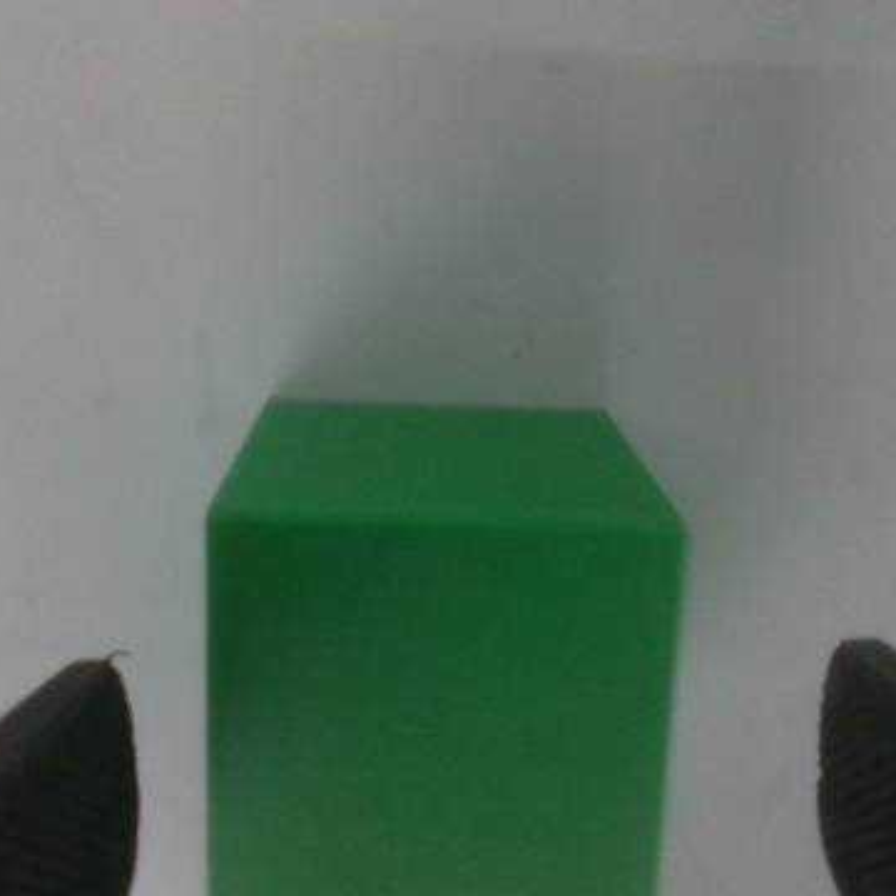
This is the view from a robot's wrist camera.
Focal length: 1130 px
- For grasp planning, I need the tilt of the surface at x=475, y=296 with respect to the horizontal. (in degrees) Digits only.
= 0
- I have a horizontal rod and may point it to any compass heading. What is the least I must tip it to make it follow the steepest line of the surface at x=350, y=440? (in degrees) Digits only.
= 88
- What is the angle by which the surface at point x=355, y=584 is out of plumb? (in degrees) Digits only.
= 89
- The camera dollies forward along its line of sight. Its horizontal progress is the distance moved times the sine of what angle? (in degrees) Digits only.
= 14
